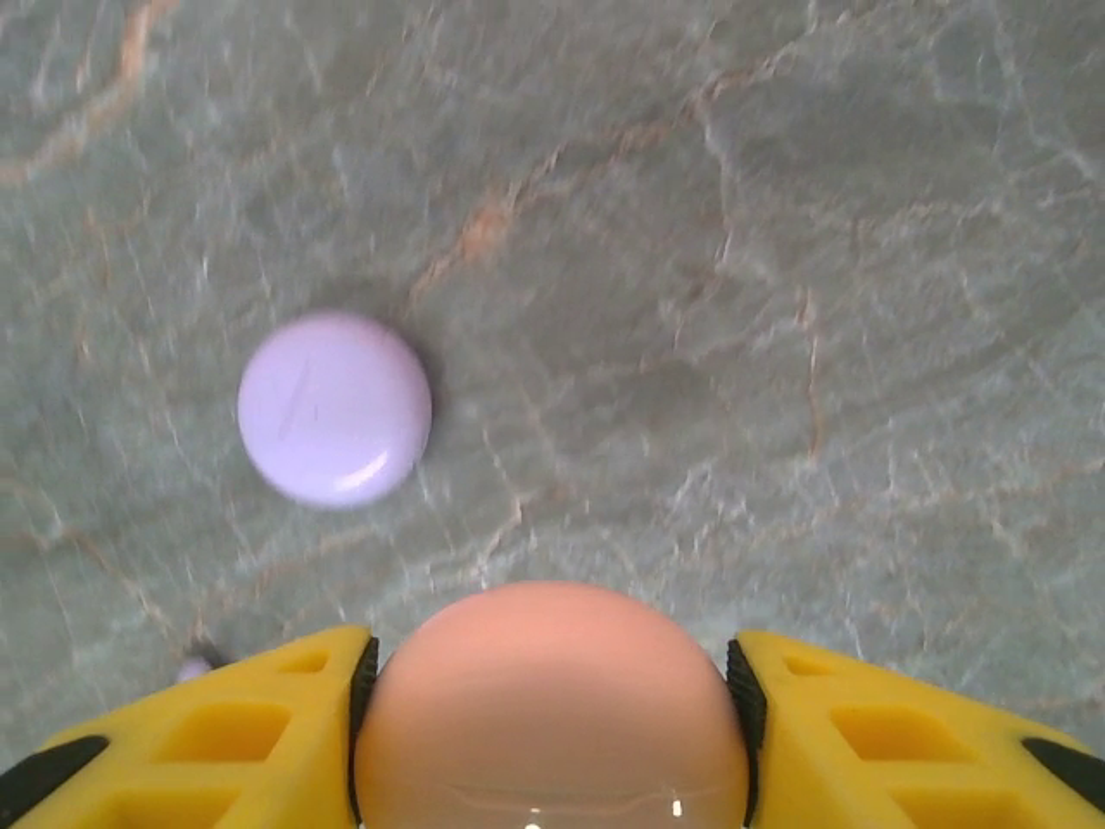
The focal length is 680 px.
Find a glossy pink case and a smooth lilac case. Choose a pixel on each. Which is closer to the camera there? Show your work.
Glossy pink case: at (553, 717), depth ~ 7.4 cm
Smooth lilac case: at (334, 408), depth ~ 16.4 cm
Compare the depths: 7.4 < 16.4
Closer: glossy pink case
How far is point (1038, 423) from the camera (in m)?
0.16
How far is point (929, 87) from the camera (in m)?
0.16
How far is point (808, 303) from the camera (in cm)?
16.7
